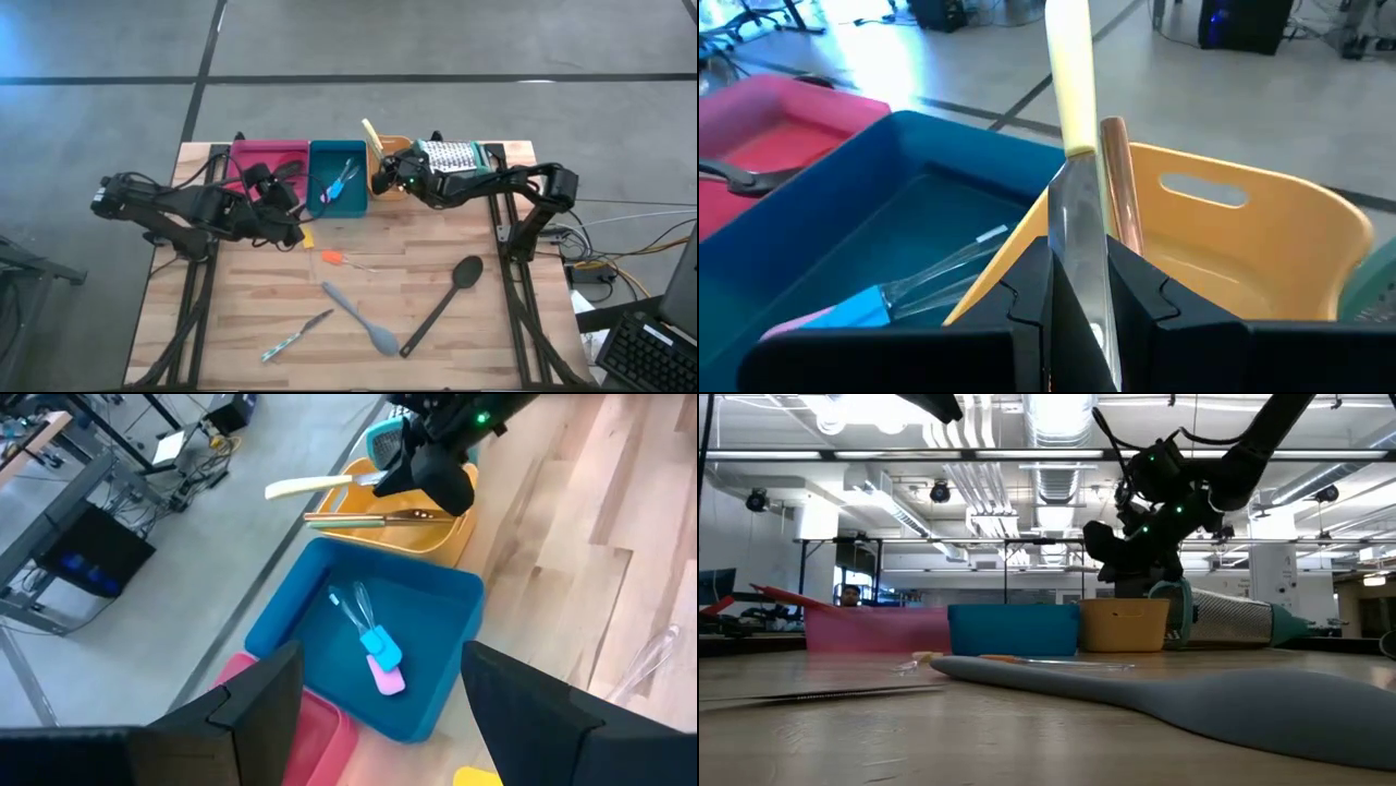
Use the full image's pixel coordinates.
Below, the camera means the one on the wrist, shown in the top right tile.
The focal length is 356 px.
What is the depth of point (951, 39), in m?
2.924
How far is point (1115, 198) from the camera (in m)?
0.184
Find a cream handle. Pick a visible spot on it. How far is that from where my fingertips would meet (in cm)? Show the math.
Where the fingertips would meet: pixel (1080, 254), depth ≈ 10.9 cm
Cream handle: pixel (1069, 75), depth ≈ 12.7 cm
Ahead = object depth - fingertip depth = 12.7 - 10.9 = 1.8 cm
Right of the fingertips ≈ -0.2 cm
Down from the fingertips ≈ -6.1 cm
Total distance = sqrt(ahead^2 + right^2 + down^2) = sqrt(1.8^2 + (-0.2)^2 + (-6.1)^2) = 6.4 cm
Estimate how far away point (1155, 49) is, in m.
2.394
